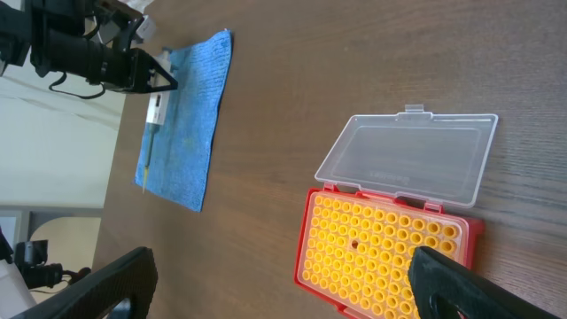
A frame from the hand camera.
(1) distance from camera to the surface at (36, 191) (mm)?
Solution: Somewhere near 1335 mm.
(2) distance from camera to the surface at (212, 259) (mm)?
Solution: Somewhere near 430 mm.
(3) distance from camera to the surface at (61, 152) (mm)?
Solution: Somewhere near 1393 mm.
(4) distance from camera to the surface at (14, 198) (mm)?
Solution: Somewhere near 1279 mm.
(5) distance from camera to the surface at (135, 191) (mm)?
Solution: Somewhere near 666 mm.
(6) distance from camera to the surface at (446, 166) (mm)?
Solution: Somewhere near 233 mm.
